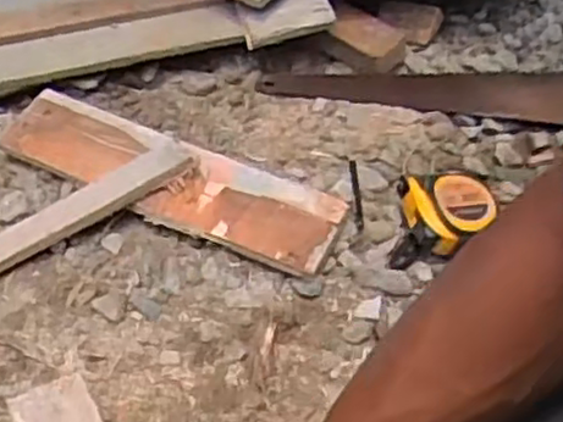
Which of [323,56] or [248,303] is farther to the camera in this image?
[323,56]

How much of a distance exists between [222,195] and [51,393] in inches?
9.86

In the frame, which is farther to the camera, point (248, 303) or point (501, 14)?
point (501, 14)

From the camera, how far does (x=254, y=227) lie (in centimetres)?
74.1

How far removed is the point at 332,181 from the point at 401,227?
0.083m

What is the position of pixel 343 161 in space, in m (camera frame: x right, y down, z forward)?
(0.062, -0.051, 0.842)

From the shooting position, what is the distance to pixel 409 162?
2.781 ft

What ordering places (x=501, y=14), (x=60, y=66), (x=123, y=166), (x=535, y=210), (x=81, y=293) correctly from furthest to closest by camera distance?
(x=501, y=14) > (x=60, y=66) > (x=123, y=166) > (x=81, y=293) > (x=535, y=210)

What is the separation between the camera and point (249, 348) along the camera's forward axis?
0.685 metres

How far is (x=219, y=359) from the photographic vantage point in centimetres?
67.7

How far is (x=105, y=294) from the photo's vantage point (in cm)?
70.1

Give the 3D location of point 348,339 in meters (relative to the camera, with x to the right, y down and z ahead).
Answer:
(0.055, 0.109, 0.704)

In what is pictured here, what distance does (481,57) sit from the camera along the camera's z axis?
96.6 cm

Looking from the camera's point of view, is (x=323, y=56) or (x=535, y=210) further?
(x=323, y=56)

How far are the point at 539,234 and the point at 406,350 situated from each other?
8.2 centimetres

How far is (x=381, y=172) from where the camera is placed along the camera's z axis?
2.730 feet

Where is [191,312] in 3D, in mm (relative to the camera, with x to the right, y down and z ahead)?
(-80, 89, 704)

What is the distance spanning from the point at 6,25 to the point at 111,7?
12.2cm

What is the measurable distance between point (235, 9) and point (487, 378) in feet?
2.060

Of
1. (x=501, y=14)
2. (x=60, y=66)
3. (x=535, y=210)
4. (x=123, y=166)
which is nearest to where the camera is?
(x=535, y=210)

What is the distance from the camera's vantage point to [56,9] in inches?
35.62

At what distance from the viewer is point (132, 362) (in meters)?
0.666
